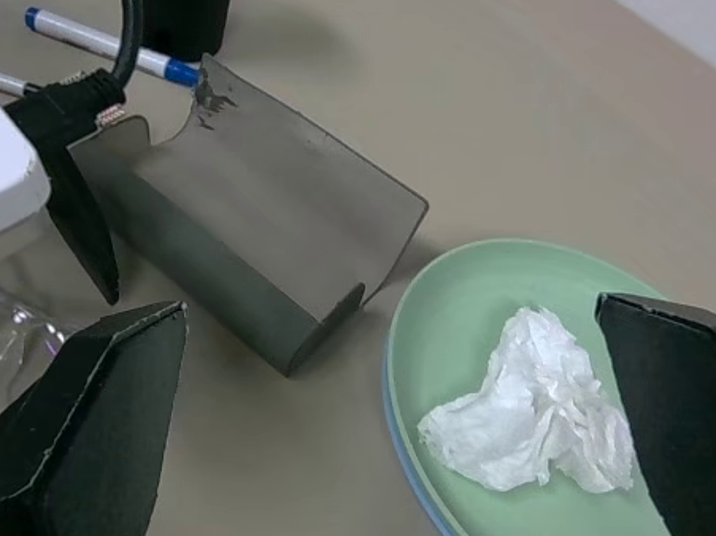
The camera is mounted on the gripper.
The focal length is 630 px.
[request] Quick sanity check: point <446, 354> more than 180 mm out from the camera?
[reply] Yes
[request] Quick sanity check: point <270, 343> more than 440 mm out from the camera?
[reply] No
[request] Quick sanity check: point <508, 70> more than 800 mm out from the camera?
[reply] No
